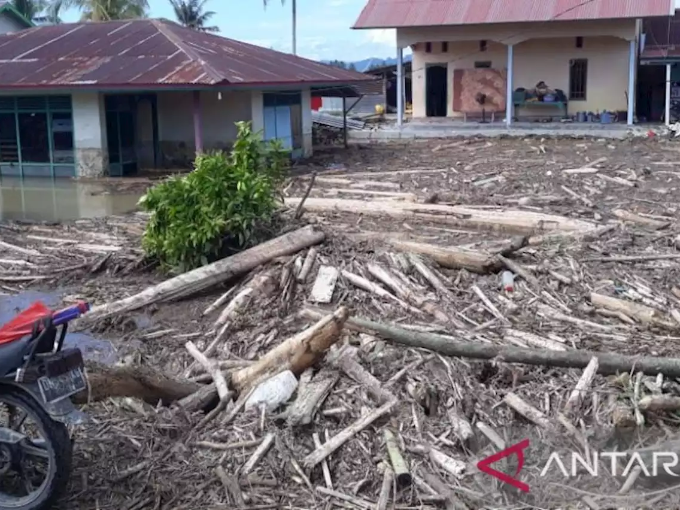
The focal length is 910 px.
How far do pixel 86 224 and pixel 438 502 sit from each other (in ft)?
37.3

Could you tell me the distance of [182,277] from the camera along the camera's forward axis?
9762 mm

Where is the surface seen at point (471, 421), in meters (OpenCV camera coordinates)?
(0.88, 1.12, 6.12)

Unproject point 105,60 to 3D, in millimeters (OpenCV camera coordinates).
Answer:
(-6256, -5185, 24181)

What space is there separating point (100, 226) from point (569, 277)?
8198 mm

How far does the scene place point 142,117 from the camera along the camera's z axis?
2628 centimetres

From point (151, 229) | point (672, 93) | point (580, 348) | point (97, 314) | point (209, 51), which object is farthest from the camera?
point (672, 93)

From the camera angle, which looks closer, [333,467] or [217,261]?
[333,467]

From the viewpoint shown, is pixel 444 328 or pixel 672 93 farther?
pixel 672 93

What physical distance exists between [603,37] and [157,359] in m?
28.4

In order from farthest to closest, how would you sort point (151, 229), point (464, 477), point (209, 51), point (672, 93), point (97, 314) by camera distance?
point (672, 93), point (209, 51), point (151, 229), point (97, 314), point (464, 477)

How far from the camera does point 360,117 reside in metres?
39.6

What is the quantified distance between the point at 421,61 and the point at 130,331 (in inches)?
1139

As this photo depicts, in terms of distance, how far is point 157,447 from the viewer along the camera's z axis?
231 inches

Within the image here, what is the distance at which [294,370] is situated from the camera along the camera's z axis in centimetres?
662

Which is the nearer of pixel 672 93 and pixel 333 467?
pixel 333 467

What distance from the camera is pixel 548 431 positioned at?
594 cm

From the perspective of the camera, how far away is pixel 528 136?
29479mm

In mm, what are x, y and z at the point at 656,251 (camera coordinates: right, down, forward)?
(3743, -39, 10805)

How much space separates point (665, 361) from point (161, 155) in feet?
70.2

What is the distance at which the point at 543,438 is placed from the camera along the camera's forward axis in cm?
589

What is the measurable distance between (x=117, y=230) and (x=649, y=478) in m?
10.4

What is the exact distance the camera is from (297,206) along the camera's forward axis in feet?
44.8
